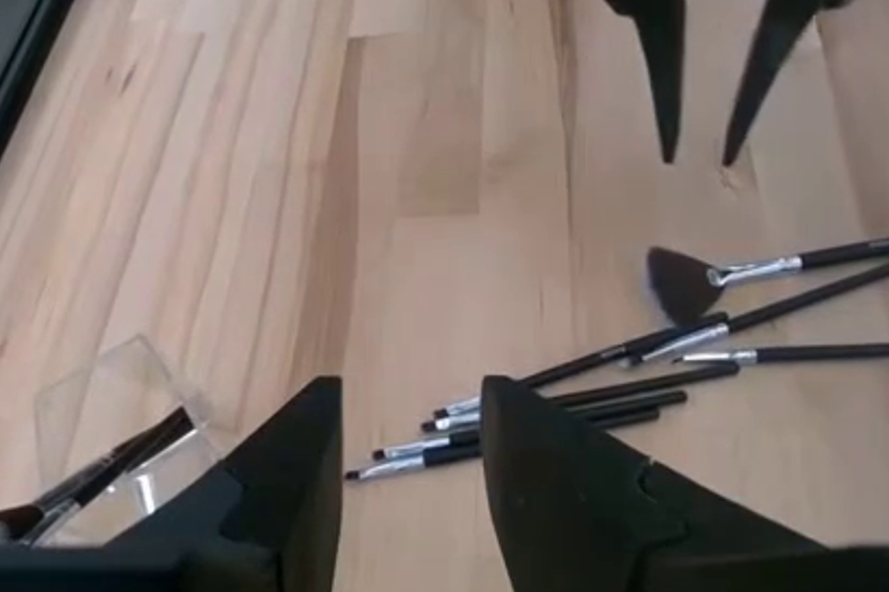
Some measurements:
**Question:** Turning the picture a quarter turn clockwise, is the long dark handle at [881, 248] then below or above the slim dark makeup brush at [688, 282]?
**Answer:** Below.

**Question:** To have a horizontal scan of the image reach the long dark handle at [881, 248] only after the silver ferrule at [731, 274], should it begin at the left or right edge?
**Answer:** Left.

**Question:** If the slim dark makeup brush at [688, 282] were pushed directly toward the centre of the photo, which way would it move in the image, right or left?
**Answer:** Left.

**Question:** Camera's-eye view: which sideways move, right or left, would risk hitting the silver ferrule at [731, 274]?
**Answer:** Right.

